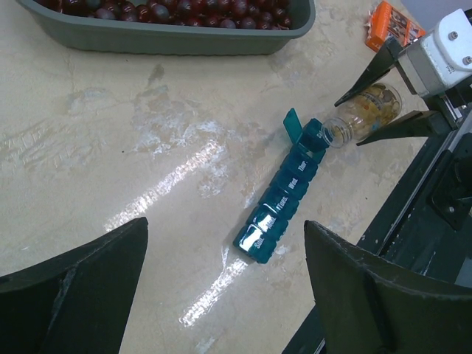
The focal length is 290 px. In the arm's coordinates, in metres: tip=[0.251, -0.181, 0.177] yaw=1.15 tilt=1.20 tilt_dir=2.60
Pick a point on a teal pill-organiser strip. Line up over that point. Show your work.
Teal pill-organiser strip: pixel (266, 225)
Going straight down, the gripper lands at: (180, 252)
Gap right in the image: about 0.088 m
Gap up in the image: about 0.031 m
Image right, in the arm's axes = (cos(yaw), sin(yaw)) = (cos(1.15), sin(1.15)) = (0.408, 0.913)
Image up, in the arm's axes = (-sin(yaw), cos(yaw)) = (-0.913, 0.408)
Move = gap right * image right + gap up * image up = 0.088 * (0.408, 0.913) + 0.031 * (-0.913, 0.408) = (0.008, 0.093) m
Goal = tip + move = (0.251, -0.181) + (0.008, 0.093) = (0.259, -0.088) m
Distance to move = sqrt(0.008^2 + 0.093^2) = 0.093 m
Lined up to begin with (within 0.02 m)? 0.093 >= 0.02, so no
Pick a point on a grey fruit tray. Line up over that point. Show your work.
Grey fruit tray: pixel (84, 33)
Going straight down, the gripper lands at: (180, 252)
Gap right in the image: about -0.115 m
Gap up in the image: about 0.201 m
Image right, in the arm's axes = (cos(yaw), sin(yaw)) = (cos(1.15), sin(1.15)) = (0.408, 0.913)
Image up, in the arm's axes = (-sin(yaw), cos(yaw)) = (-0.913, 0.408)
Move = gap right * image right + gap up * image up = -0.115 * (0.408, 0.913) + 0.201 * (-0.913, 0.408) = (-0.230, -0.023) m
Goal = tip + move = (0.251, -0.181) + (-0.230, -0.023) = (0.021, -0.204) m
Distance to move = sqrt((-0.230)^2 + (-0.023)^2) = 0.231 m
Lined up to begin with (within 0.02 m)? 0.231 >= 0.02, so no
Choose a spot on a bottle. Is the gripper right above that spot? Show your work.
Bottle: pixel (369, 110)
Going straight down, the gripper lands at: (180, 252)
Gap right in the image: about 0.185 m
Gap up in the image: about 0.152 m
Image right, in the arm's axes = (cos(yaw), sin(yaw)) = (cos(1.15), sin(1.15)) = (0.408, 0.913)
Image up, in the arm's axes = (-sin(yaw), cos(yaw)) = (-0.913, 0.408)
Move = gap right * image right + gap up * image up = 0.185 * (0.408, 0.913) + 0.152 * (-0.913, 0.408) = (-0.063, 0.231) m
Goal = tip + move = (0.251, -0.181) + (-0.063, 0.231) = (0.188, 0.050) m
Distance to move = sqrt((-0.063)^2 + 0.231^2) = 0.239 m
Lined up (within 0.02 m)? 0.239 >= 0.02, so no
